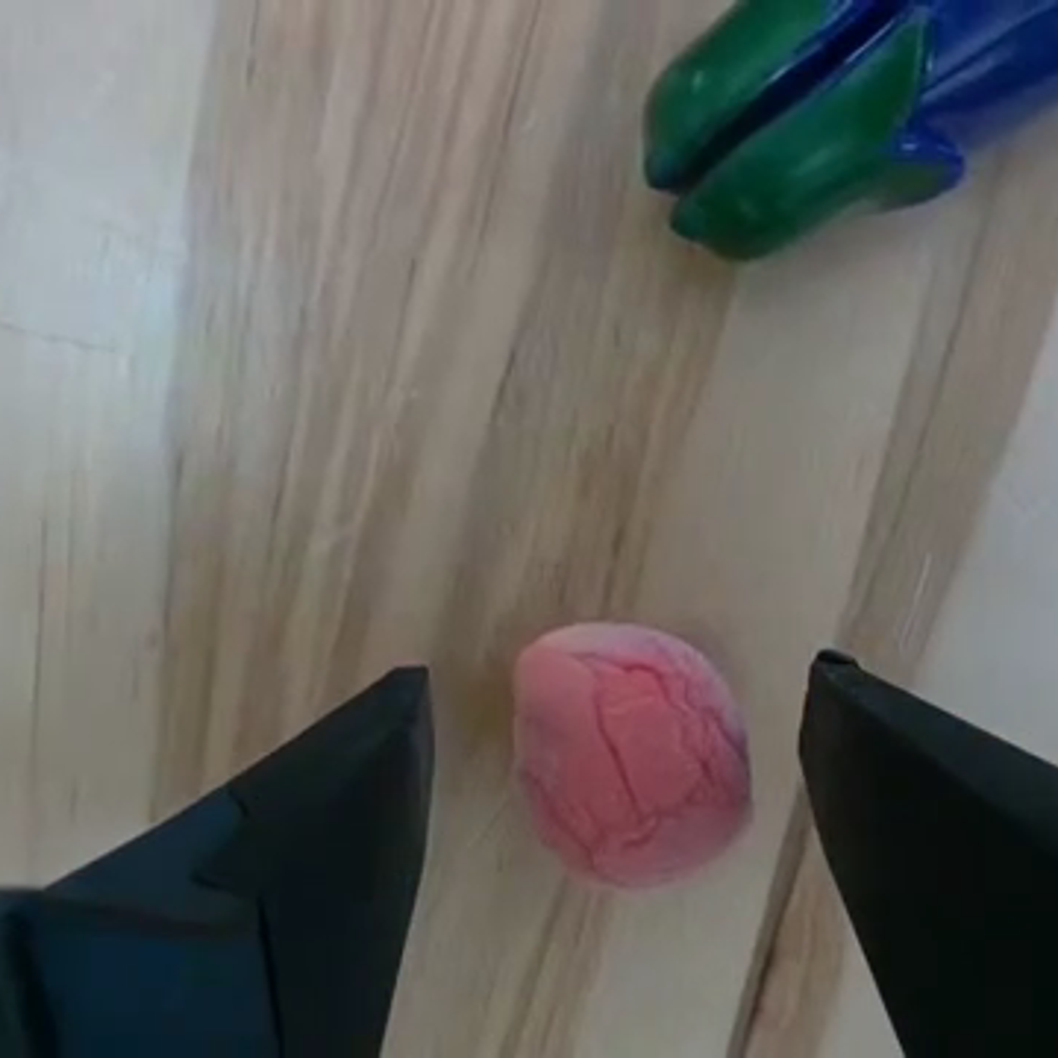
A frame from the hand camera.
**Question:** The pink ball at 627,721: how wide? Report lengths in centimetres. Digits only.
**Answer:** 2.6

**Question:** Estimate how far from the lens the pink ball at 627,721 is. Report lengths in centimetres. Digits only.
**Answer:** 10.6

